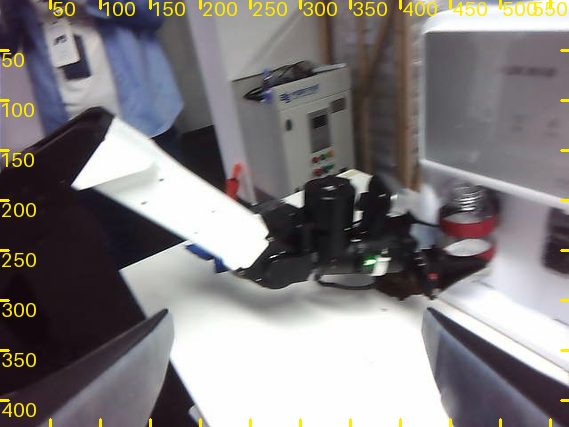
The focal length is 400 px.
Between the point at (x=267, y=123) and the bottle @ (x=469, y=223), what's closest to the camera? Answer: the bottle @ (x=469, y=223)
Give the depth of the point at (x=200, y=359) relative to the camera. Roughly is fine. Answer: approximately 22 inches
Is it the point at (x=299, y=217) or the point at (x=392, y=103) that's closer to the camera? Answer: the point at (x=299, y=217)
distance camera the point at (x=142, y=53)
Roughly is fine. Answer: approximately 44 inches
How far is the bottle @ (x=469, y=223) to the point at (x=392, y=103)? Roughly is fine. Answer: approximately 74 inches
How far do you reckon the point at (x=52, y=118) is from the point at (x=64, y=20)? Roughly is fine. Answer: approximately 10 inches
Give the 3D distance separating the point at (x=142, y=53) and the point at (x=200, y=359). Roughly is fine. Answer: approximately 36 inches
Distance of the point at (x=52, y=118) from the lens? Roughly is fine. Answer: approximately 44 inches
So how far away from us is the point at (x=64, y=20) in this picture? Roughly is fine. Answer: approximately 39 inches
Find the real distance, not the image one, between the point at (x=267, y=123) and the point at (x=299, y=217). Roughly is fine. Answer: approximately 63 inches
